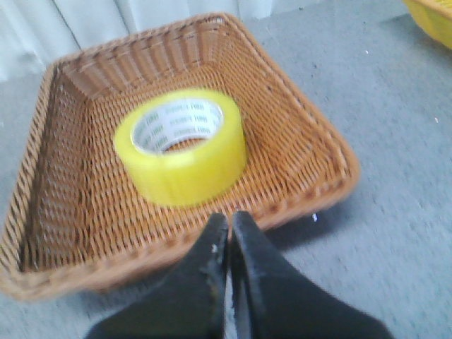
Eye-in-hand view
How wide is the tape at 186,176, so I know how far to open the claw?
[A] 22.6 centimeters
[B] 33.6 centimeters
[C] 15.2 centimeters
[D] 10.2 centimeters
[D]
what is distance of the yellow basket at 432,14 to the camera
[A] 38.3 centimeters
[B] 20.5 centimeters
[A]
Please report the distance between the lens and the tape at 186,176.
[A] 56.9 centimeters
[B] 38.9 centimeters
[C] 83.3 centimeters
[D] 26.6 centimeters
[D]
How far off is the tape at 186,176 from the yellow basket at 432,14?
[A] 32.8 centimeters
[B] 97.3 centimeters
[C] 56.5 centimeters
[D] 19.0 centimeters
[A]
